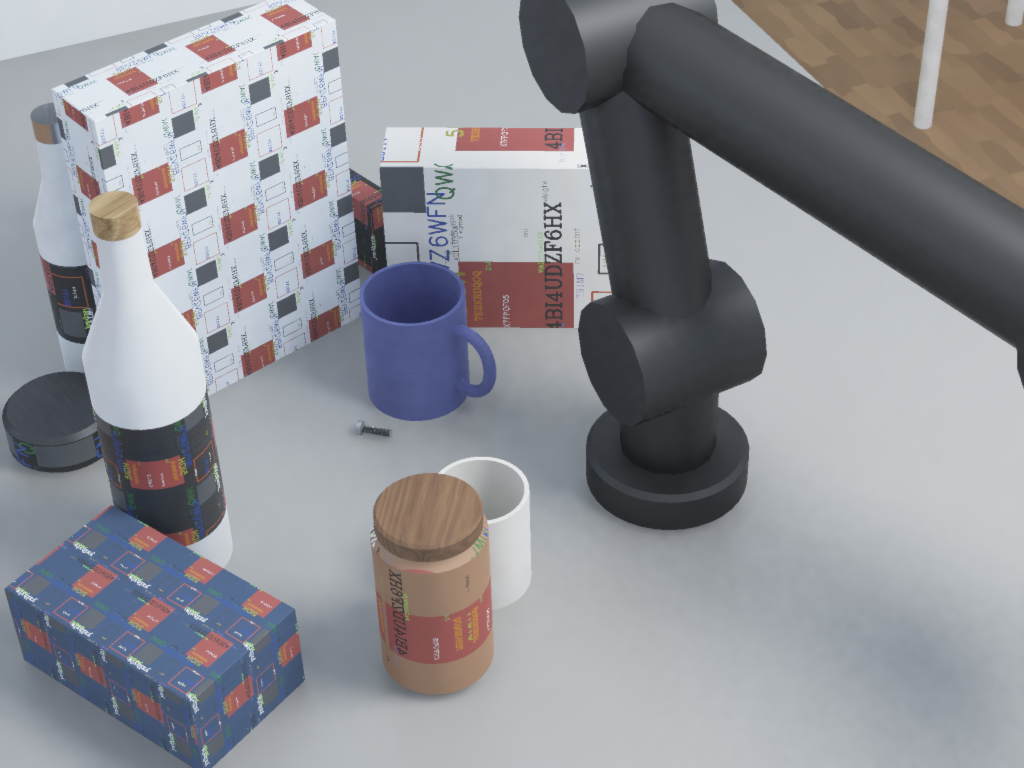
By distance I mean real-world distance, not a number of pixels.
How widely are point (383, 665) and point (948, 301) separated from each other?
446 millimetres

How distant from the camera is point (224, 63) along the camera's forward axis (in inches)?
53.36

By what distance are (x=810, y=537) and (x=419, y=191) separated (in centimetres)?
39.8

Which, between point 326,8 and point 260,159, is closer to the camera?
point 260,159

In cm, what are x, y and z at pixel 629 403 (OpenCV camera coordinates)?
(8.0, 1.3, 131.4)

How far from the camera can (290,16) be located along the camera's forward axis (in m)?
1.404

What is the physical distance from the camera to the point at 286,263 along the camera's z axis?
1.489m

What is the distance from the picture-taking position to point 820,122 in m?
1.149

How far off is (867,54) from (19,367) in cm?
204.3

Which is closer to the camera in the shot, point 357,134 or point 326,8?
point 357,134

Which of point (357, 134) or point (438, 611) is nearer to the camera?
point (438, 611)

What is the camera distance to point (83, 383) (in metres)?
1.465

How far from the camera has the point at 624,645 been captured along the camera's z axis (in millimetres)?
1295

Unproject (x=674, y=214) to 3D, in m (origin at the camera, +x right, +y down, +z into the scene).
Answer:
(0.108, -0.112, 1.270)

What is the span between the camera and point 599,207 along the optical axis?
1.290m

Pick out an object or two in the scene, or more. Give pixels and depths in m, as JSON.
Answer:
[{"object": "jar", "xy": [433, 583], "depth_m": 1.191}, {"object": "bottle", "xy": [151, 393], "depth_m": 1.230}]

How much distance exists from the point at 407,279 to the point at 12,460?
32.9 cm

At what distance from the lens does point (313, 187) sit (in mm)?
1468
